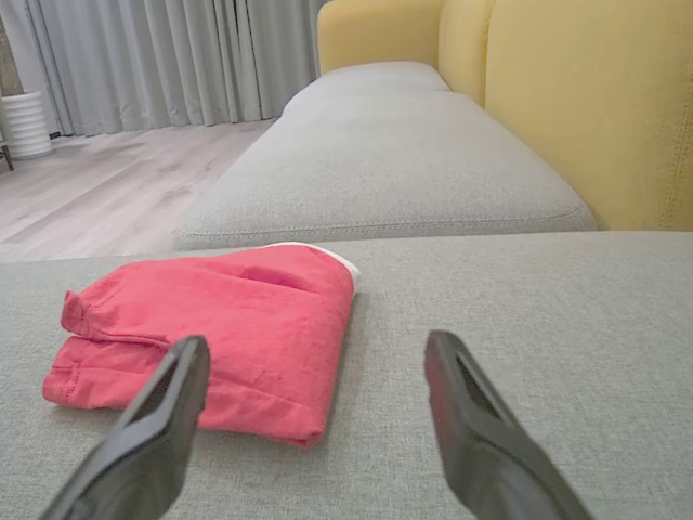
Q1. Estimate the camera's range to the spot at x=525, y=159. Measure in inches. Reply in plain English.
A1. In this image, the depth of the spot at x=525, y=159 is roughly 33.0 in.

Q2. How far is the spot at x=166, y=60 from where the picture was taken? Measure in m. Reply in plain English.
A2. The distance between the lens and the spot at x=166, y=60 is 3.707 m.

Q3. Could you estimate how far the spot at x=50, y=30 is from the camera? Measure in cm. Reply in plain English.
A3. Seen from the camera, the spot at x=50, y=30 lies at a depth of 363.9 cm.

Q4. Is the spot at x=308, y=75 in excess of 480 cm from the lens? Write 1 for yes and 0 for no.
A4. 0

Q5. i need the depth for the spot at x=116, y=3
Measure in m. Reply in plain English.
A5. The camera sees the spot at x=116, y=3 at a depth of 3.577 m.

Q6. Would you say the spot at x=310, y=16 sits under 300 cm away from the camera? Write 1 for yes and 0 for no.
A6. 0

